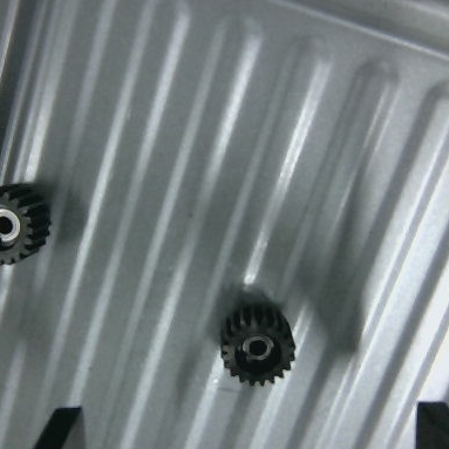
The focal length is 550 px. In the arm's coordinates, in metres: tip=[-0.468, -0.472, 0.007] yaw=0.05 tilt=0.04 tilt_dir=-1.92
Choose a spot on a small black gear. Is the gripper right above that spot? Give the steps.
Small black gear: at (7, 219)
Spot straight below the gripper: (244, 398)
Error right in the image ≈ -0.065 m
Error up in the image ≈ 0.060 m
Image right, in the arm's axes = (cos(yaw), sin(yaw)) = (cos(0.05), sin(0.05)) = (0.999, 0.050)
Image up, in the arm's axes = (-sin(yaw), cos(yaw)) = (-0.050, 0.999)
Move = error right × image right + error up × image up = -0.065 × (0.999, 0.050) + 0.060 × (-0.050, 0.999) = (-0.068, 0.057) m
Target = tip + move = (-0.468, -0.472) + (-0.068, 0.057) = (-0.536, -0.415) m
Distance to move = √((-0.068)² + 0.057²) = 0.089 m
Lined up (within 0.02 m)? 0.089 ≥ 0.02, so no
